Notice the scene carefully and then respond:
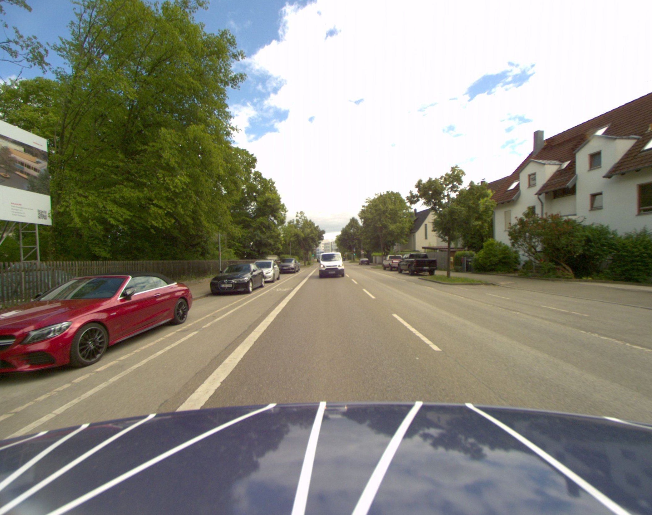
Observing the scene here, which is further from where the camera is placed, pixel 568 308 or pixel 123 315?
pixel 568 308

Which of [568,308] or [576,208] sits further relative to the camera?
[576,208]

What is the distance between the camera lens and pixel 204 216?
15.1 m

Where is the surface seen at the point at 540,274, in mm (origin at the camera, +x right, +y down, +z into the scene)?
(13991, 1123, 18744)

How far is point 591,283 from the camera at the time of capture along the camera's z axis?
14.1 metres

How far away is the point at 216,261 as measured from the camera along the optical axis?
21143 mm

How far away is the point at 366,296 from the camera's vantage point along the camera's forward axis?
11.7 m

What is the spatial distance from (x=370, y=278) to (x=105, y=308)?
17477mm

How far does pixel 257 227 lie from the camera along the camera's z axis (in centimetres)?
3687

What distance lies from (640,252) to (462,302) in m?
10.8

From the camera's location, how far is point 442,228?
1763cm

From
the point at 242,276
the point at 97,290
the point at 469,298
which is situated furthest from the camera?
the point at 242,276

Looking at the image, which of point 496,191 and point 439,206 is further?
point 496,191

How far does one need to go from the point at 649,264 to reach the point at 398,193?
4545 cm

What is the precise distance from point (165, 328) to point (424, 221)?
55391 mm

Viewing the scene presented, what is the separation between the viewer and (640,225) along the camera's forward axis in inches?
591

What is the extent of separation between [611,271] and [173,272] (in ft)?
74.6

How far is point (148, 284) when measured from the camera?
21.1ft

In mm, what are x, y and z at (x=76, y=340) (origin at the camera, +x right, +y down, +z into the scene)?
(-3750, 1240, 4213)

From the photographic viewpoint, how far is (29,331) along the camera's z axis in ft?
13.0

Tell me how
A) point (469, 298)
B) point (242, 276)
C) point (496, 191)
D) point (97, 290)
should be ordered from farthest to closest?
1. point (496, 191)
2. point (242, 276)
3. point (469, 298)
4. point (97, 290)

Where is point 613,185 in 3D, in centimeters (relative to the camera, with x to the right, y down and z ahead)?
(1616, -407, 1620)

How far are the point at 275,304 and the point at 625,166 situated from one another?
1977cm
